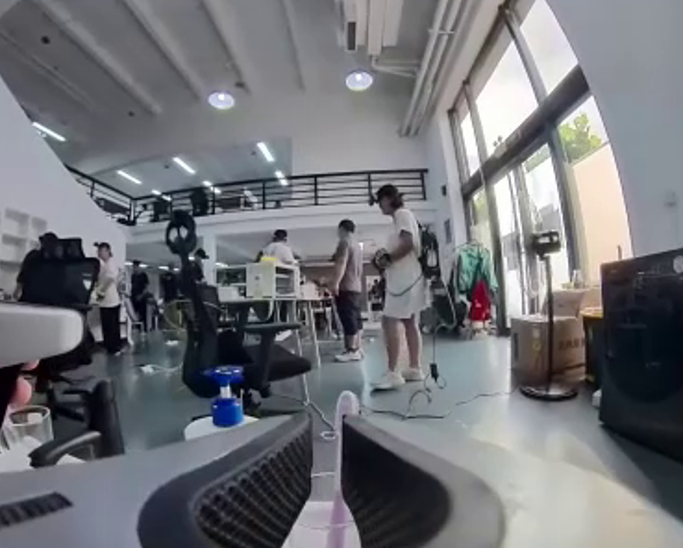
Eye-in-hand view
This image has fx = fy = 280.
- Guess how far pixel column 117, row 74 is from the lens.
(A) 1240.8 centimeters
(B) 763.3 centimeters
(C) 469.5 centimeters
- C
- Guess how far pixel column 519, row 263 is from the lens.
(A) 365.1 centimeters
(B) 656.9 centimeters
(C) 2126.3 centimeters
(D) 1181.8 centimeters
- A
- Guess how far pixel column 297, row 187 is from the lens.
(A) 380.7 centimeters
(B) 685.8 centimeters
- B
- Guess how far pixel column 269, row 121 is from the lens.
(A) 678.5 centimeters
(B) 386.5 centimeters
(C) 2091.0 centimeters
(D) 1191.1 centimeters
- A
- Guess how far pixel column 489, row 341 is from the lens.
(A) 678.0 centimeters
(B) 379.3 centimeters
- B
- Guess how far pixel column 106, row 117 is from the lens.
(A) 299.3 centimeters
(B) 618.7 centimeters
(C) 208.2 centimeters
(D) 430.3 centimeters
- B
